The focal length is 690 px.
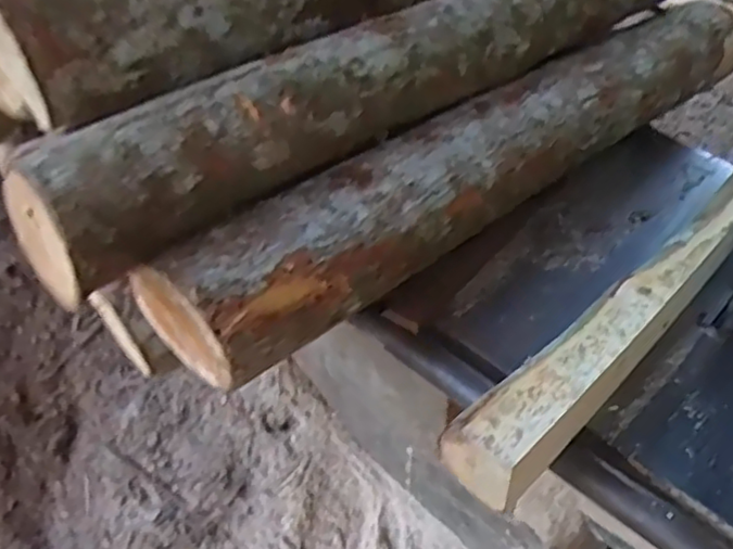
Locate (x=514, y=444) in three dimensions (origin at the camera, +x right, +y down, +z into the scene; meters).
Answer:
(0.147, 0.169, 0.666)

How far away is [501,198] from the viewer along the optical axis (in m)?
0.955

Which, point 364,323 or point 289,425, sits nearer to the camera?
point 364,323

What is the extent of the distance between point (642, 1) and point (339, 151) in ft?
2.109

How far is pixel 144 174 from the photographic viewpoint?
0.745m

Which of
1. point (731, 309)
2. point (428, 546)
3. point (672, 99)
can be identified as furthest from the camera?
point (428, 546)

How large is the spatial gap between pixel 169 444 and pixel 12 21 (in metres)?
0.875

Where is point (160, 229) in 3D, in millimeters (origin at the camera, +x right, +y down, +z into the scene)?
(-205, -46, 781)

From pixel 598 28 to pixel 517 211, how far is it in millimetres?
343

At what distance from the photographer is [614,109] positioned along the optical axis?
1.042m

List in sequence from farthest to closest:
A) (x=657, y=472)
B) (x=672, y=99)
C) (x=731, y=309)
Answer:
(x=672, y=99)
(x=731, y=309)
(x=657, y=472)

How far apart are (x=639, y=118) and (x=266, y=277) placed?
70.0 centimetres

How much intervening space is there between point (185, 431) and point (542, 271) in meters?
0.826

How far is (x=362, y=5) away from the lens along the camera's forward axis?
3.253 feet

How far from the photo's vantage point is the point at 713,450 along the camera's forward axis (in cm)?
74.4

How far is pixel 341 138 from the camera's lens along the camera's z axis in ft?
2.881

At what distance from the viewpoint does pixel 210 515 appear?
138.6 centimetres

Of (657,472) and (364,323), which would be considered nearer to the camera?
(657,472)

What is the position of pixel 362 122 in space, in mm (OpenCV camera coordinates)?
(0, -189, 886)

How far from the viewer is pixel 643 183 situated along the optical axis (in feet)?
3.614

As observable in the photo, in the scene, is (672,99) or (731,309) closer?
(731,309)

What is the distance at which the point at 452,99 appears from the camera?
38.84 inches

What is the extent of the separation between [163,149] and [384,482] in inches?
34.62
